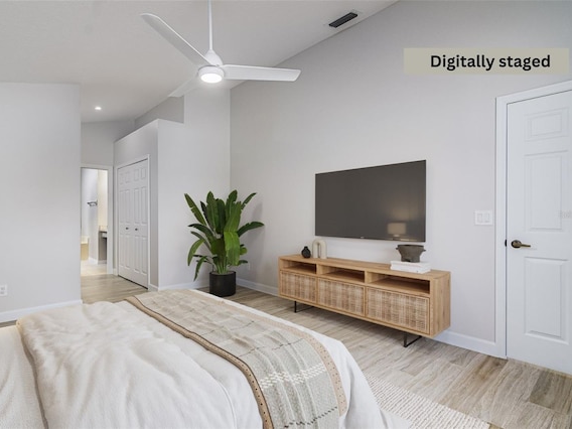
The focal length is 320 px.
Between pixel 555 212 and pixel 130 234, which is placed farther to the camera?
pixel 130 234

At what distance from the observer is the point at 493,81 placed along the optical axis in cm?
264

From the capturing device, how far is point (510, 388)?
217 centimetres

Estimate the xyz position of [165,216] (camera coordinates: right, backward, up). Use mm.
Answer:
(-1732, -4547, -21)

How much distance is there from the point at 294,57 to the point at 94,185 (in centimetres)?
574

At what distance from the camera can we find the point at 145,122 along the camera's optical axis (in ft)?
18.4

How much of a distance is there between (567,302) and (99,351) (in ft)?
9.56

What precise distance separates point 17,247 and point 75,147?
49.6 inches

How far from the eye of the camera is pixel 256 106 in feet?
15.5

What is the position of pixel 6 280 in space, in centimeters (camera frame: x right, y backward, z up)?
(-296, -328, -70)

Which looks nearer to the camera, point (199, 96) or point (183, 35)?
point (183, 35)

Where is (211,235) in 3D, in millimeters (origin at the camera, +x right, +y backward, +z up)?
(-1021, -4376, -283)

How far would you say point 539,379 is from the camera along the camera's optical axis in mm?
2284

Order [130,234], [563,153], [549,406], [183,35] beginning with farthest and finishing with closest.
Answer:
[130,234] > [183,35] > [563,153] > [549,406]

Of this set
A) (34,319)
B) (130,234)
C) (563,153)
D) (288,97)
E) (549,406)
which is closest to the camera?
(34,319)

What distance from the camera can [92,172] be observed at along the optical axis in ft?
24.3

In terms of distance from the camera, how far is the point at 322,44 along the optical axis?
12.6 ft

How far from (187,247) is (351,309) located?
2.76 m

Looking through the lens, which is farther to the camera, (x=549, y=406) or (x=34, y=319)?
(x=549, y=406)

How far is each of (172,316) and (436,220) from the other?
7.76 feet

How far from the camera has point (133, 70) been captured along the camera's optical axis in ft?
11.9

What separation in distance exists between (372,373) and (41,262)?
360 centimetres

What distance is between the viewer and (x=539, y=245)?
8.06 ft
